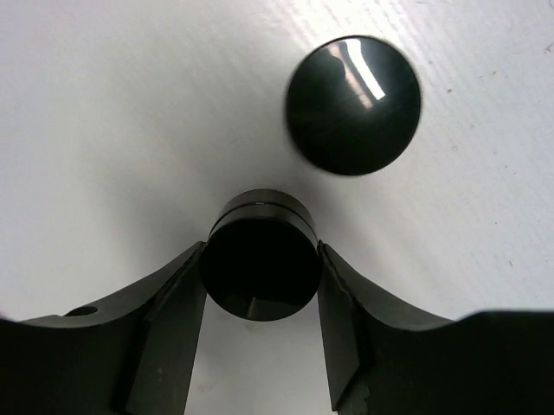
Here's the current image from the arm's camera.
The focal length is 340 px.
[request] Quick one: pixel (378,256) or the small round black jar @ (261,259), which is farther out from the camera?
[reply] Pixel (378,256).
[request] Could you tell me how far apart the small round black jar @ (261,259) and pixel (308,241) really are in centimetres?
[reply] About 1.8 centimetres.
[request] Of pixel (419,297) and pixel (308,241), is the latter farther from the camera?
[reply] No.
